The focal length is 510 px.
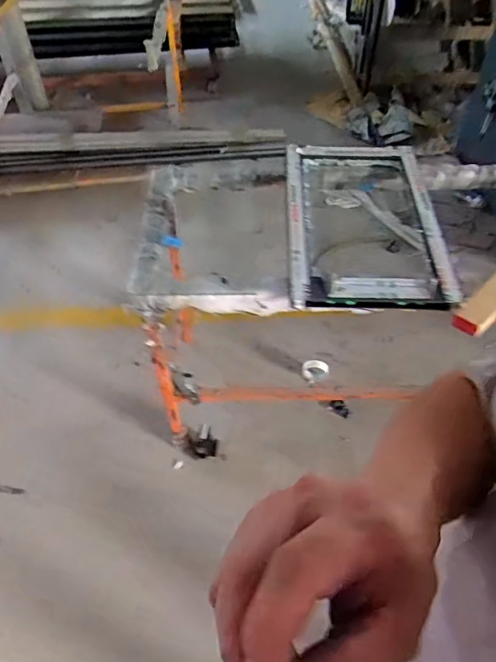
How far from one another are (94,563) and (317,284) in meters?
1.003

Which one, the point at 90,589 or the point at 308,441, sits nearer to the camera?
the point at 90,589

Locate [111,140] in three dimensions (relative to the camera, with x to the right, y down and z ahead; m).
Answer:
(-0.701, -0.982, 2.607)

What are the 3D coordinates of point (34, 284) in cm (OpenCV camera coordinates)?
(-88.4, -19.5, 210.0)

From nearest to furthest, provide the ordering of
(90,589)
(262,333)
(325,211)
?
(90,589) < (262,333) < (325,211)

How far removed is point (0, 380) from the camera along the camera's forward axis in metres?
1.874

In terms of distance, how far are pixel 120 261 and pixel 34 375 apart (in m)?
0.552

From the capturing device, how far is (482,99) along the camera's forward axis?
2.289 m

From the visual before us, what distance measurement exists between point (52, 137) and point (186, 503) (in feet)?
6.309

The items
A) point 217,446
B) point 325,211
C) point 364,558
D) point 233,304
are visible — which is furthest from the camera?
point 325,211

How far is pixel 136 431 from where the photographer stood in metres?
1.689

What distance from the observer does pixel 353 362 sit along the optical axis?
1.900 metres

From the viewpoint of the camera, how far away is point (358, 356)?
189.7cm

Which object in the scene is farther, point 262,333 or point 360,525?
point 262,333

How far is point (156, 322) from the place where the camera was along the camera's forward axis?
1193 millimetres

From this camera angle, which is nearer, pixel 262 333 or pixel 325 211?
pixel 262 333

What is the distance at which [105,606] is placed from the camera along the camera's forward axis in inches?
54.03

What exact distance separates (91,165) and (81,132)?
32.2 cm

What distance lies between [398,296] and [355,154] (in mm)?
522

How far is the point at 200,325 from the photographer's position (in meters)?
1.758

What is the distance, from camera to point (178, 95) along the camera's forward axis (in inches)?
103.42

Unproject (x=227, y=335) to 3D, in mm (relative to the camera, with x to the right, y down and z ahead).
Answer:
(-73, 16, 1803)

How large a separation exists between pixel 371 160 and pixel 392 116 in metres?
1.494
